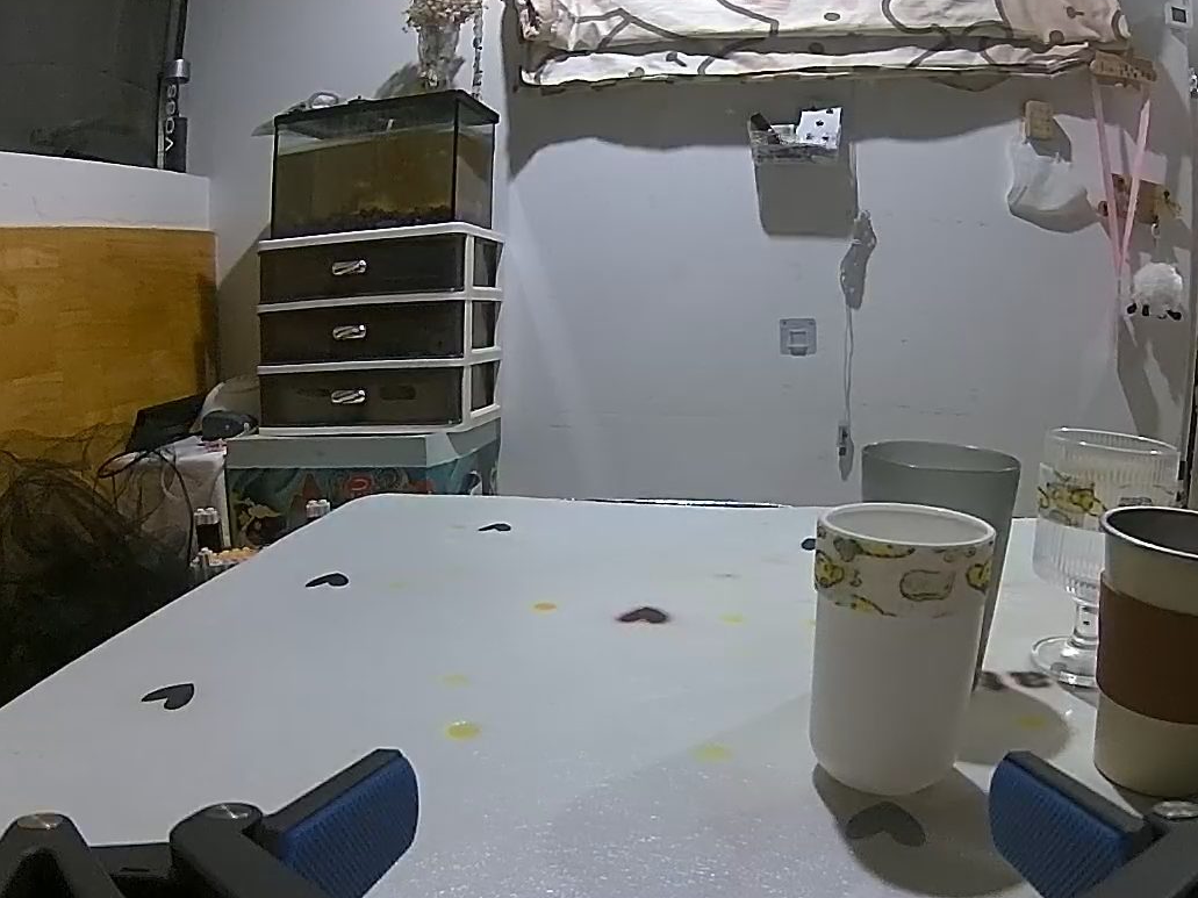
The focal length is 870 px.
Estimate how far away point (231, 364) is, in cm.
136.5
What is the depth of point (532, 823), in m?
0.301
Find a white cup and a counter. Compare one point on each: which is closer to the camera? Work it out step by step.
White cup: at (897, 651), depth ≈ 29.6 cm
Counter: at (497, 638), depth ≈ 46.9 cm
Depths: 29.6 < 46.9
Answer: white cup
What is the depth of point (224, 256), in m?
1.309
